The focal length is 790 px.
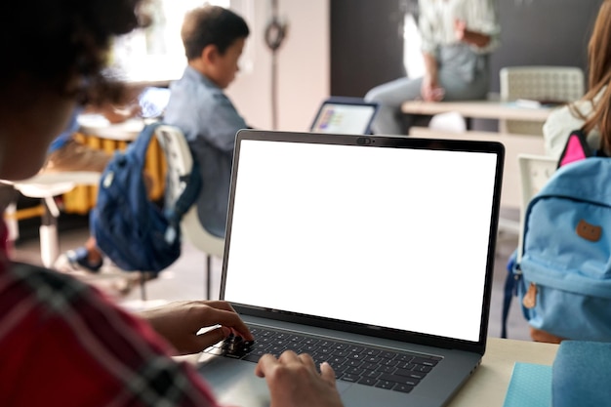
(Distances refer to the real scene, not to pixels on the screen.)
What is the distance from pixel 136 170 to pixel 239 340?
6.16 feet

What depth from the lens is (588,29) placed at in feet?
17.7

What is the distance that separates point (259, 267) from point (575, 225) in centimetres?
74

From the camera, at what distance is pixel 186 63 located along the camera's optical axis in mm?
2717

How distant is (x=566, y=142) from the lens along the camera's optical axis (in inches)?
73.6

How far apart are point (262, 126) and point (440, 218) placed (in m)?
4.91

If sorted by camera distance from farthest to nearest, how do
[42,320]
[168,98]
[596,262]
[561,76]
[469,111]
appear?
[561,76] → [469,111] → [168,98] → [596,262] → [42,320]

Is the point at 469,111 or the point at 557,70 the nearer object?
the point at 469,111

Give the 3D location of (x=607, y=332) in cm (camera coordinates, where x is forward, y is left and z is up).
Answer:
(152, -58, -25)

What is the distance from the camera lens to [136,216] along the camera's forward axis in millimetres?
2779

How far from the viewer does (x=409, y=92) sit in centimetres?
455

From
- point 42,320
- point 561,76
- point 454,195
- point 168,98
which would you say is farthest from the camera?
point 561,76

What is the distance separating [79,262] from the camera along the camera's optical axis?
3660 mm

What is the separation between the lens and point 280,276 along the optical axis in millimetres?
1098

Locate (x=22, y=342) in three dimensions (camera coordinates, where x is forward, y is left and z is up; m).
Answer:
(0.43, 0.15, -0.08)

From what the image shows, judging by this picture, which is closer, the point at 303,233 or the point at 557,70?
the point at 303,233

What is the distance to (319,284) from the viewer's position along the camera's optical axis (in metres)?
1.07

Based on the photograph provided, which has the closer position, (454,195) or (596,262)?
(454,195)

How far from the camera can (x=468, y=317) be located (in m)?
0.97

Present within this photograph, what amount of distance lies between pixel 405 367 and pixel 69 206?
13.2ft

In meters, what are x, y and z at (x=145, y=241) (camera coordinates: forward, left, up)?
(2.80, 0.57, -0.14)

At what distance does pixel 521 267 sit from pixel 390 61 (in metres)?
4.50

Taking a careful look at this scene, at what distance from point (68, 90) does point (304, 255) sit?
0.63 meters
